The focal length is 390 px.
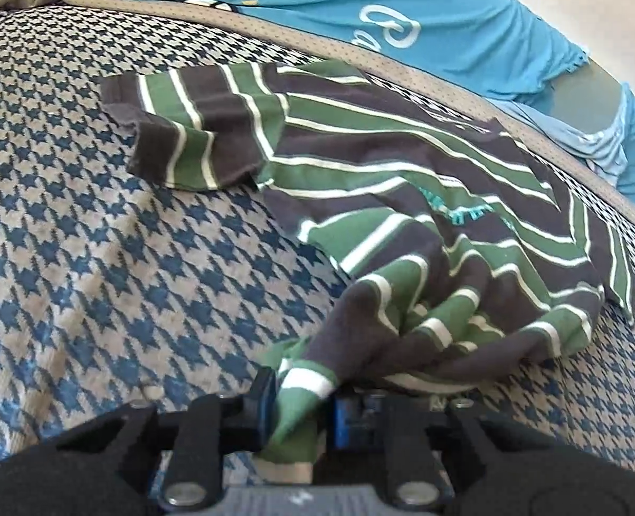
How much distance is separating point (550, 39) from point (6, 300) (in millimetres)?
641

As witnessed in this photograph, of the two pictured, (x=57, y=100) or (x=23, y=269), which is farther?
(x=57, y=100)

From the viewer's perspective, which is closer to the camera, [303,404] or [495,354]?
[303,404]

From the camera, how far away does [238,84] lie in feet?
1.066

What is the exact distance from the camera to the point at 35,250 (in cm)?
17.8

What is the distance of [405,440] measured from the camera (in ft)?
0.244

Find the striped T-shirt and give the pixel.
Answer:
(423,215)

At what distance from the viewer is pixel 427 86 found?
448mm

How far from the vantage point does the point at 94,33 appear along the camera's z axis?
0.328 m

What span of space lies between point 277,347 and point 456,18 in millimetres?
460

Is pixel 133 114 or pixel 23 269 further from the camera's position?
pixel 133 114

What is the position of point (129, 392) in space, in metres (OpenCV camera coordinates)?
(-0.086, 0.060, 0.157)

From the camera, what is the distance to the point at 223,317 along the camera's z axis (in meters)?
0.199

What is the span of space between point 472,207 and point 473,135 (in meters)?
0.135

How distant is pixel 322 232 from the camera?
0.748 ft

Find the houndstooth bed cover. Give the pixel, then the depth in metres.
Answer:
[44,259], 0.178 metres

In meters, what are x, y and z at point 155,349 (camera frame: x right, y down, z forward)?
(-0.078, 0.044, 0.175)

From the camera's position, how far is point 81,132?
247 mm

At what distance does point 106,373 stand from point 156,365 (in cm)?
2.5
